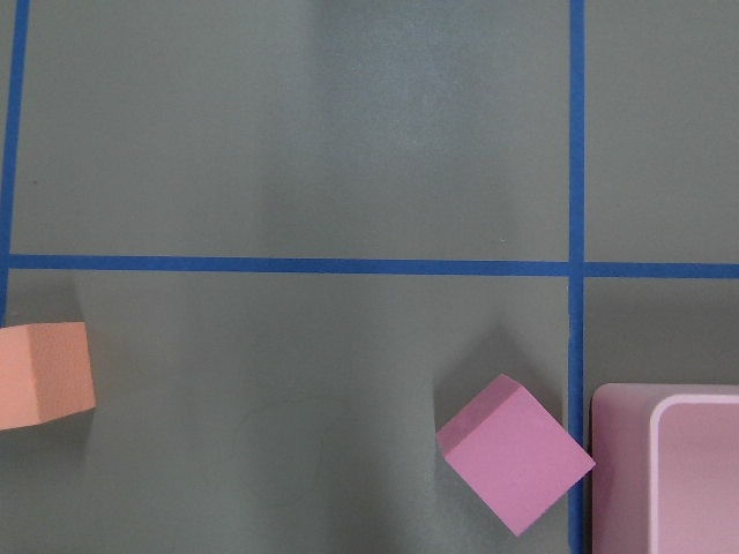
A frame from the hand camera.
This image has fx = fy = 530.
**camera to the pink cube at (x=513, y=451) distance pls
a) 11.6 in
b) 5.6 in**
a

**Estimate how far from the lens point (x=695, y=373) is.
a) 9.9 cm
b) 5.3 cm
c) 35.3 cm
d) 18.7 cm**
c

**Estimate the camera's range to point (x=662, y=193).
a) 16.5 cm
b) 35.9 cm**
b

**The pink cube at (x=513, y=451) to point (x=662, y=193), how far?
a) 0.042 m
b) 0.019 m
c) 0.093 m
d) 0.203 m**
d

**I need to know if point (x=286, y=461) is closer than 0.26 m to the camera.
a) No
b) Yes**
a

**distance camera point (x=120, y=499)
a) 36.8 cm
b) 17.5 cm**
a

